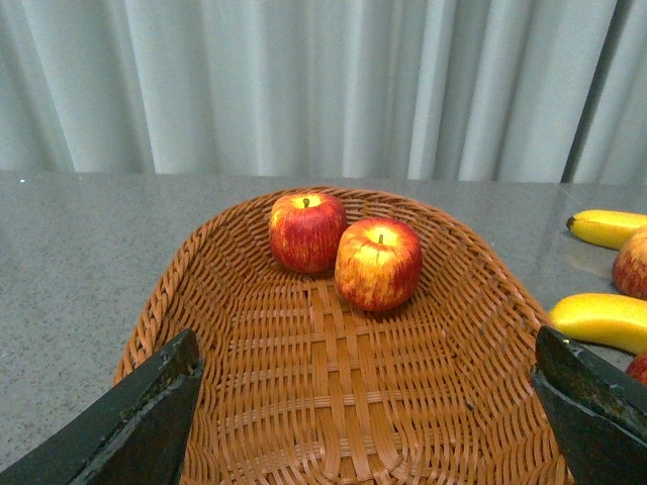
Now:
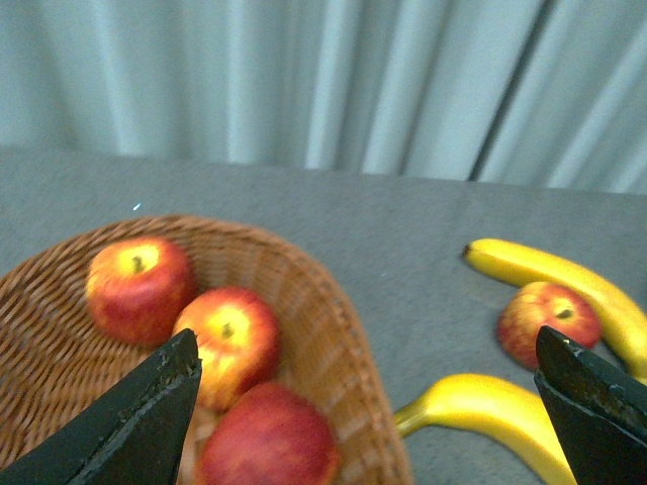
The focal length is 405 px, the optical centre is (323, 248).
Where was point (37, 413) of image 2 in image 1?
[238, 312]
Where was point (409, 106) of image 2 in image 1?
[499, 116]
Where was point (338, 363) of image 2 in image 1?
[473, 268]
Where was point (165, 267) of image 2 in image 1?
[328, 203]
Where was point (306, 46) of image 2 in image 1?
[406, 76]
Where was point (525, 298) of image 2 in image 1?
[636, 236]
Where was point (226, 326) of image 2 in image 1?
[380, 236]
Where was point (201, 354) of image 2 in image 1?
[367, 249]
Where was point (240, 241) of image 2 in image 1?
[375, 201]
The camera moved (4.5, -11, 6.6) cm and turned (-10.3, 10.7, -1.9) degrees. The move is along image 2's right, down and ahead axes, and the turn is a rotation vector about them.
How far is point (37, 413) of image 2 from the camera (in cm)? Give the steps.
In image 1: (238, 312)
Lens distortion: small
Without the rotation = (238, 312) rotated by (10.3, -10.7, 1.9) degrees = (155, 236)
Parallax in y = 236 - 413 = -177 px
Pixels from centre = 236 - 248 = -12 px
Depth = (focal length × move down - pixels from centre × move ahead) / parallax = (405 × (-11) - (-12) × 6.6) / (-177) = (-4455 - (-79.2)) / (-177) = -4375.8 / (-177) = 24.7 cm
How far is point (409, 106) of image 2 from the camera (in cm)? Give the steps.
In image 1: (499, 116)
Lens distortion: small
Without the rotation = (499, 116) rotated by (10.3, -10.7, 1.9) degrees = (430, 46)
Parallax in y = 46 - 106 = -60 px
Pixels from centre = 46 - 248 = -202 px
Depth = (focal length × move down - pixels from centre × move ahead) / parallax = (405 × (-11) - (-202) × 6.6) / (-60) = (-4455 - (-1333.2)) / (-60) = -3121.8 / (-60) = 52.0 cm
